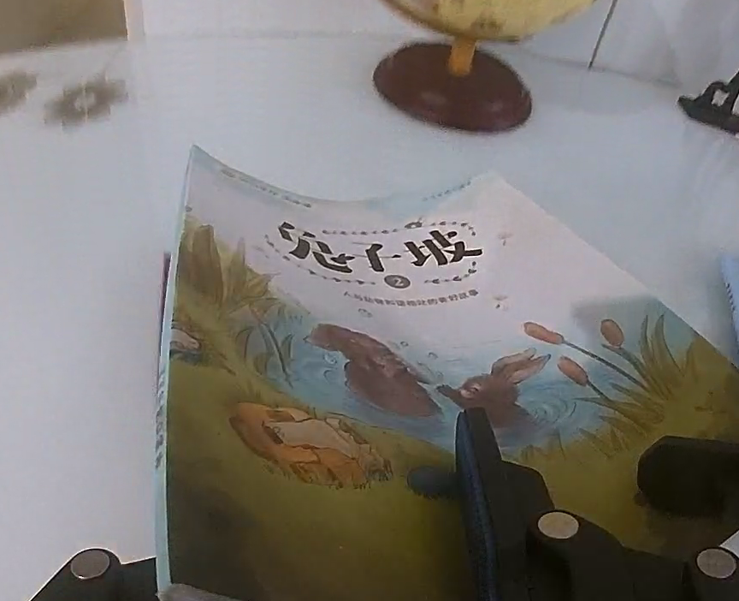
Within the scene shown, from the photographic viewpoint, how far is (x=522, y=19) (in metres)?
0.300

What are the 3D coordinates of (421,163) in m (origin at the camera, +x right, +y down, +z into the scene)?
(0.036, -0.096, 0.356)

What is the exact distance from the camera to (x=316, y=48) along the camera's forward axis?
1.493 ft

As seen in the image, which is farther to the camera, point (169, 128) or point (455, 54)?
point (455, 54)

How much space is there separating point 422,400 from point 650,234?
293mm

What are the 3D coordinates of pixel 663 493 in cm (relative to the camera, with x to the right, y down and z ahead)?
(7.0, 4.7, 10.6)

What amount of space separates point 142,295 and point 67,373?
0.193 ft

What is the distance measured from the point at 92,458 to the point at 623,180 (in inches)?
16.08

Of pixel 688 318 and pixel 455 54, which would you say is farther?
pixel 455 54

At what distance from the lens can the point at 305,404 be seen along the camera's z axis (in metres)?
0.108

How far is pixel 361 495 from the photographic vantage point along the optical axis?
0.309ft

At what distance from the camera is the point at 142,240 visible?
0.285m

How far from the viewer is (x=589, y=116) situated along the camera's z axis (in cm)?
43.9

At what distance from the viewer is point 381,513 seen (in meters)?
0.092

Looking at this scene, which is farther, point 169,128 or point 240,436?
point 169,128

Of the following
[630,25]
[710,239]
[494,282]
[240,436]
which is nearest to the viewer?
[240,436]

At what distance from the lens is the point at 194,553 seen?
0.066 meters

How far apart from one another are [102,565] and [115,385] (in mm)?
177

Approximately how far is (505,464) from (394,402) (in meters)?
0.037

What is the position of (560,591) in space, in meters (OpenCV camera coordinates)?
(0.028, 0.043, 0.066)

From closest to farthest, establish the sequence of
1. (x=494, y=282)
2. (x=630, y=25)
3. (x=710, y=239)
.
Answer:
(x=494, y=282) < (x=710, y=239) < (x=630, y=25)

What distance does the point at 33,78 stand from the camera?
1.295 feet

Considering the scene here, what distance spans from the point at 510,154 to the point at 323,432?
0.327 metres
